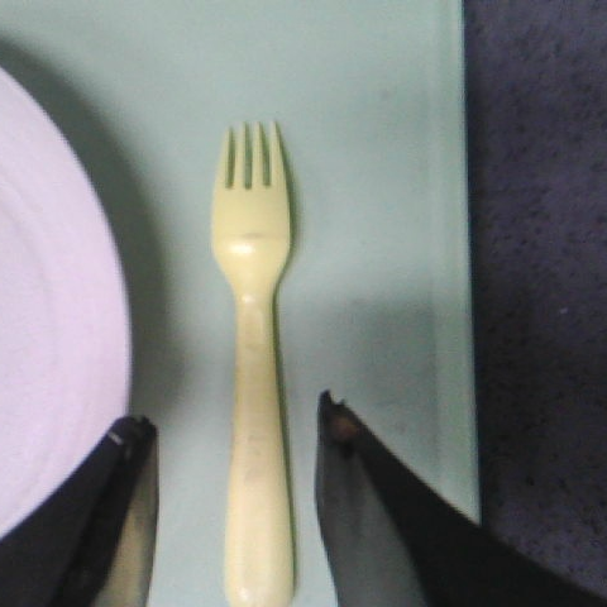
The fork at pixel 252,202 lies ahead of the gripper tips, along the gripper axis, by 9.8 cm.
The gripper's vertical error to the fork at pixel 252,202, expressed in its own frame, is 2.7 cm up.
